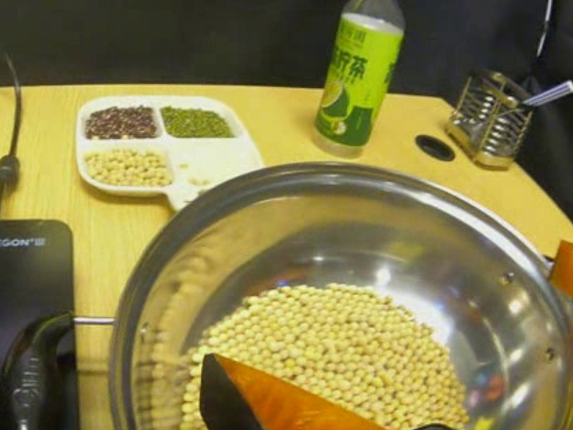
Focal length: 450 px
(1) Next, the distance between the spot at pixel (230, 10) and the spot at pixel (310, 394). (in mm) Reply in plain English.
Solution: Measured in 3D, the distance from the spot at pixel (230, 10) to the spot at pixel (310, 394) is 572 mm.
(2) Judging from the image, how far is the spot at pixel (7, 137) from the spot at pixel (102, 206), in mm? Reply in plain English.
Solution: distance from the spot at pixel (7, 137) to the spot at pixel (102, 206) is roughly 145 mm
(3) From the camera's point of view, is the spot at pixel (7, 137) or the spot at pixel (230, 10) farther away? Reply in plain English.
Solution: Of the two, the spot at pixel (230, 10) and the spot at pixel (7, 137), the farther is the spot at pixel (230, 10).
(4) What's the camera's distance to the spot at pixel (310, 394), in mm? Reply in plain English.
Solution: The spot at pixel (310, 394) appears at a camera distance of 130 mm.
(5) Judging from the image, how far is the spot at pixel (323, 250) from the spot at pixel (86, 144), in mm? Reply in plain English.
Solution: The spot at pixel (323, 250) and the spot at pixel (86, 144) are 210 mm apart.
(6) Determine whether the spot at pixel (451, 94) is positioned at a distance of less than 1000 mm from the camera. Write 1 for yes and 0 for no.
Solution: 1
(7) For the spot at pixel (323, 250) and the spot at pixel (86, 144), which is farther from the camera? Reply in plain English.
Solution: Of the pair the spot at pixel (323, 250) and the spot at pixel (86, 144), the one farther out is the spot at pixel (86, 144).
